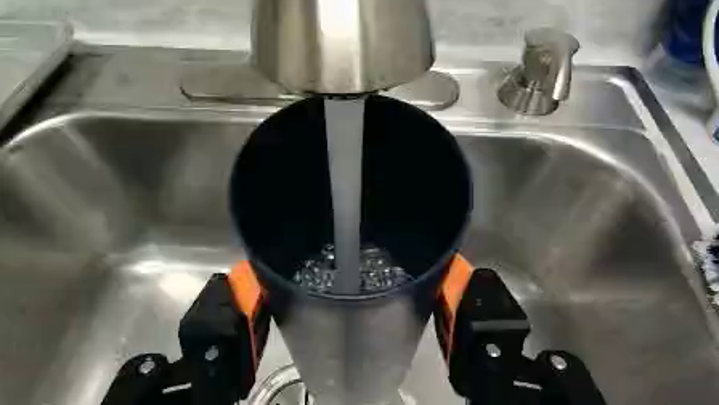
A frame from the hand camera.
Q1. The tap seen at (x=535, y=85): how wide (centimetres)? Digits only.
A1. 3.9

Q2. Estimate the camera's range to the faucet seen at (x=339, y=8). (in centimetres) Digits only.
A2. 9.2

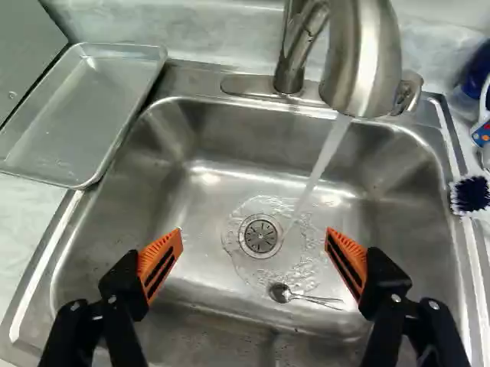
Q3. The drain seen at (x=259, y=233): how wide (centimetres)? Digits only.
A3. 10.3

Q4. Estimate the camera's range to the faucet. (in centimetres) Digits only.
A4. 11.1

